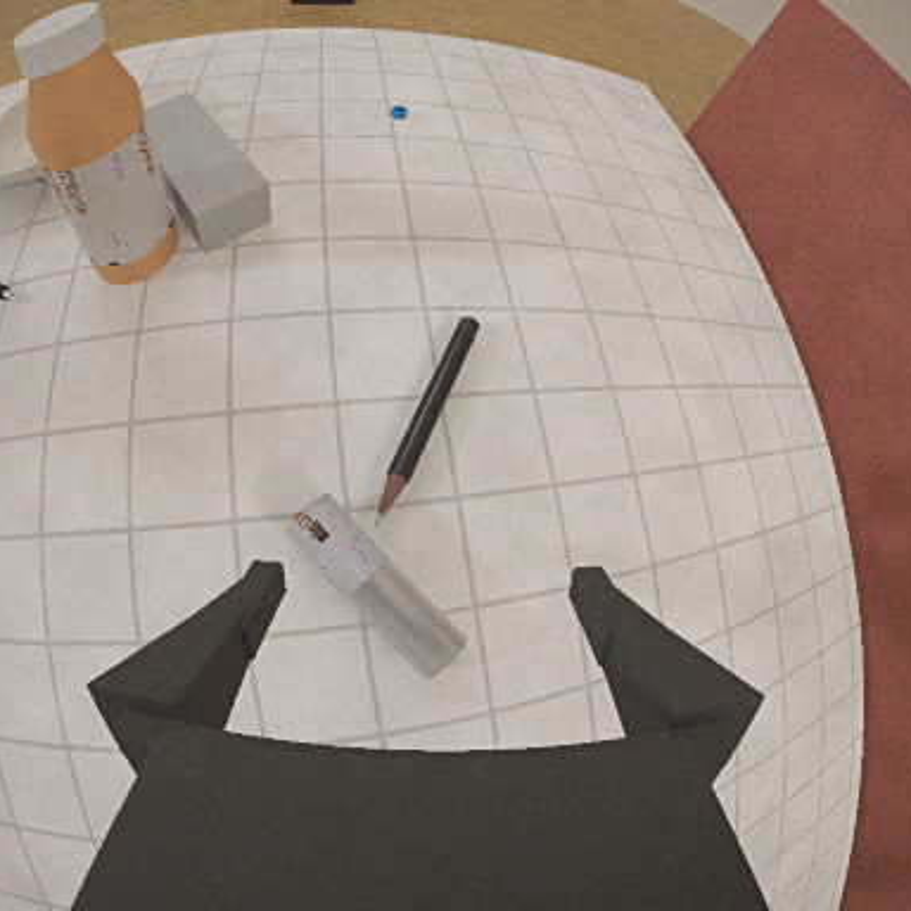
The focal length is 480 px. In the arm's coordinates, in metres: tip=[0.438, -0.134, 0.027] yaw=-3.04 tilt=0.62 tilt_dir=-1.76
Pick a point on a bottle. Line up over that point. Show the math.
Bottle: at (96, 145)
Going straight down, the gripper lands at: (402, 585)
Offset right in the picture ≈ -0.120 m
Offset up in the picture ≈ 0.126 m
Picture right, in the arm's axes = (cos(yaw), sin(yaw)) = (cos(-3.04), sin(-3.04)) = (-0.995, -0.101)
Picture up, in the arm's axes = (-sin(yaw), cos(yaw)) = (0.101, -0.995)
Move = offset right × picture right + offset up × picture up = -0.120 × (-0.995, -0.101) + 0.126 × (0.101, -0.995) = (0.132, -0.113) m
Target = tip + move = (0.438, -0.134) + (0.132, -0.113) = (0.570, -0.247) m
Length of the move = √(0.132² + (-0.113)²) = 0.174 m
Lined up before moving (within 0.02 m)? 0.174 ≥ 0.02, so no
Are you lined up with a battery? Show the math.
Battery: at (376, 587)
Going straight down, the gripper lands at: (402, 585)
Offset right in the picture ≈ -0.008 m
Offset up in the picture ≈ -0.001 m
Picture right, in the arm's axes = (cos(yaw), sin(yaw)) = (cos(-3.04), sin(-3.04)) = (-0.995, -0.101)
Picture up, in the arm's axes = (-sin(yaw), cos(yaw)) = (0.101, -0.995)
Move = offset right × picture right + offset up × picture up = -0.008 × (-0.995, -0.101) + (-0.001) × (0.101, -0.995) = (0.008, 0.002) m
Target = tip + move = (0.438, -0.134) + (0.008, 0.002) = (0.446, -0.132) m
Length of the move = √(0.008² + 0.002²) = 0.008 m
Lined up (within 0.02 m)? 0.008 < 0.02, so yes
